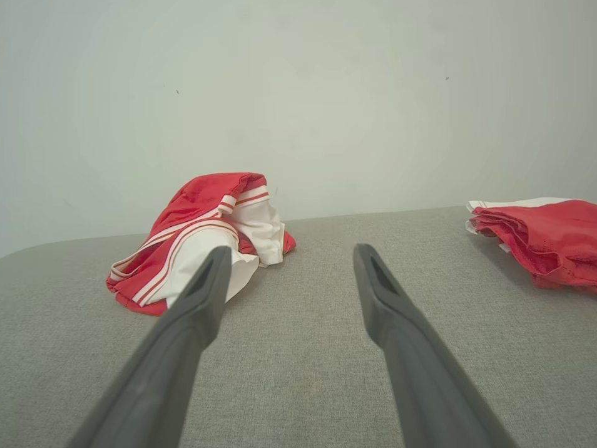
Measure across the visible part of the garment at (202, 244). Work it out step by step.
Physical size ~ 19.5 cm
Edges: (121, 303), (269, 197)
Apparent size = sqrt((269 - 121)**2 + (303 - 197)**2) = 182 px
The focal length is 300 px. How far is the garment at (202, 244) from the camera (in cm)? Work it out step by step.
Depth = focal length * physical size / apparent size = 300 * 19.5 / 182 = 32.1 cm
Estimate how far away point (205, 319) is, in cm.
8.2
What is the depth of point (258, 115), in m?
0.646
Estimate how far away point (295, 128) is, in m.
0.649
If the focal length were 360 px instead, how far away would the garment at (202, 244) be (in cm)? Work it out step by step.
Depth = focal length * physical size / apparent size = 360 * 19.5 / 182 = 38.6 cm
